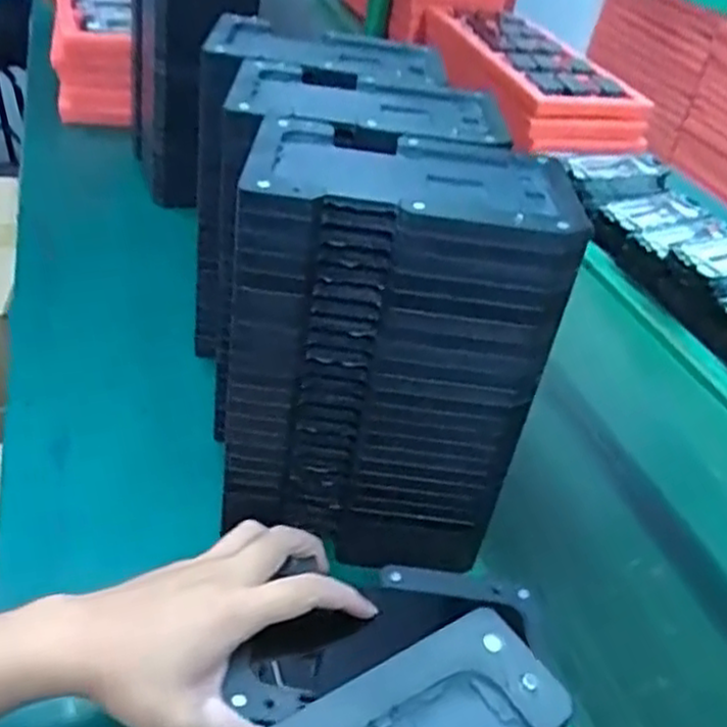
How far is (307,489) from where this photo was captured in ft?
1.77

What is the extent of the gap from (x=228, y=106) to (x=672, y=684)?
496mm

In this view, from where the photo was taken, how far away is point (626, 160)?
1176 millimetres

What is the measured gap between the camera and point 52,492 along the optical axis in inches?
50.82

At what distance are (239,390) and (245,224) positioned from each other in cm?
11.2

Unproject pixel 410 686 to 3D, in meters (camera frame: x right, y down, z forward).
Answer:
(0.015, 0.099, 0.236)

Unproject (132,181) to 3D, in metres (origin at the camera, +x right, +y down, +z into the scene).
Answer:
(-0.333, -0.263, 1.104)

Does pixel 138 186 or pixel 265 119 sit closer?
pixel 265 119

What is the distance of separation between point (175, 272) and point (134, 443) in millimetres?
299

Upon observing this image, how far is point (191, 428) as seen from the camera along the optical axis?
123.3cm

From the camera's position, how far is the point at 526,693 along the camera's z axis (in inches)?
9.35

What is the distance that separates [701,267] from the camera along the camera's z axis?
90.8 centimetres

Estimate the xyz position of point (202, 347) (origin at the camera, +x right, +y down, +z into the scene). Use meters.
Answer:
(-0.154, -0.015, 0.733)

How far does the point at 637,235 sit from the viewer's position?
1.03 m

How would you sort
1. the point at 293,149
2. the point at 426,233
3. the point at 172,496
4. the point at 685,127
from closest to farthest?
the point at 426,233 → the point at 293,149 → the point at 172,496 → the point at 685,127

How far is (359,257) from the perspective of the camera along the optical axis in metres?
0.44

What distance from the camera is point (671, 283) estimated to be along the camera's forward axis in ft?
3.11

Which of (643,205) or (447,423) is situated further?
(643,205)

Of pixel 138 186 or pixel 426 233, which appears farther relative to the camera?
pixel 138 186

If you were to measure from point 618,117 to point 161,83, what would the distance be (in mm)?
765

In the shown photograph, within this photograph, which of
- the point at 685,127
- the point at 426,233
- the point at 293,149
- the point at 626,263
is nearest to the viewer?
the point at 426,233

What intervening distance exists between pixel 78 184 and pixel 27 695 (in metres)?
0.93

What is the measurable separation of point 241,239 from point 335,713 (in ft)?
0.85
